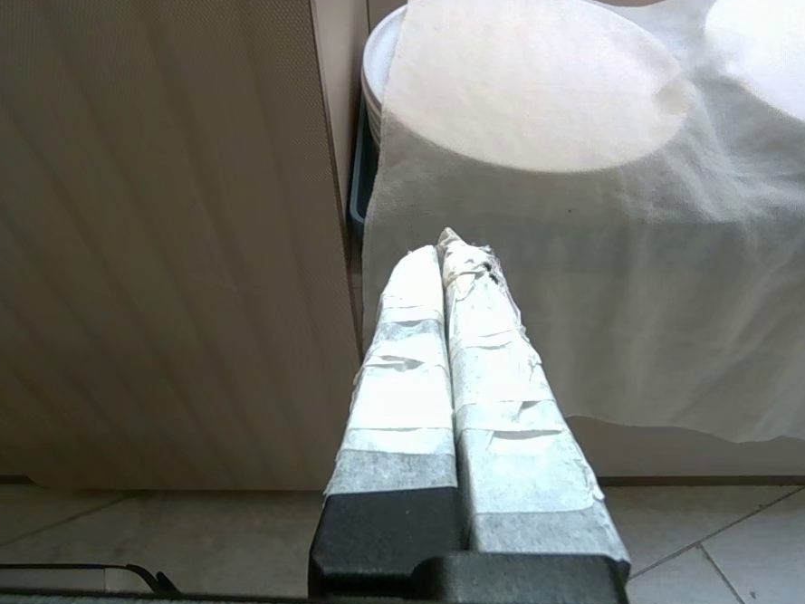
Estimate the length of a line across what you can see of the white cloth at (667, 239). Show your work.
Physical size ~ 38.1 cm
Opposite edges: (667, 2), (667, 425)
Apparent size = 425 - 2 = 423 px
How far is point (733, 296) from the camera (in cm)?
40.7
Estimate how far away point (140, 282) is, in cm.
40.1
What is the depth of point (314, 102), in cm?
28.8
